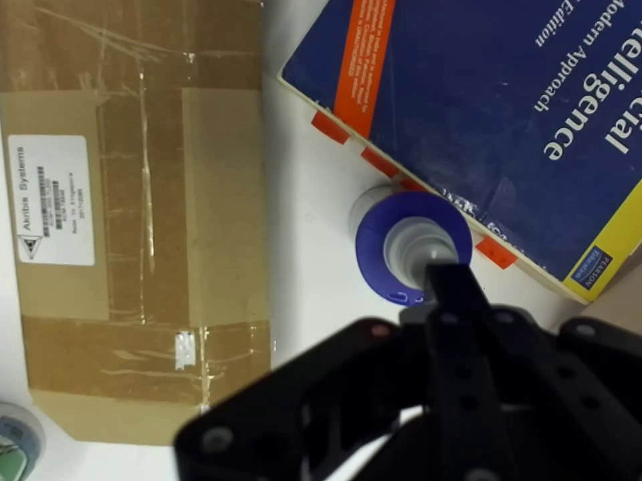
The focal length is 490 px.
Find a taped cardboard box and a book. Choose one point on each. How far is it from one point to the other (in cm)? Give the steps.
Taped cardboard box: pixel (128, 74), depth ≈ 26.6 cm
Book: pixel (550, 107), depth ≈ 30.0 cm
Gap across the image ≈ 24.2 cm
Depth gap = 30.0 − 26.6 = 3.4 cm
Total distance = √(gap across the image² + depth gap²) = √(24.2² + 3.4²) = 24.4 cm
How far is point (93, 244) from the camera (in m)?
0.282
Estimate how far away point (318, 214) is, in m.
0.334
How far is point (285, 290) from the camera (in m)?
0.343
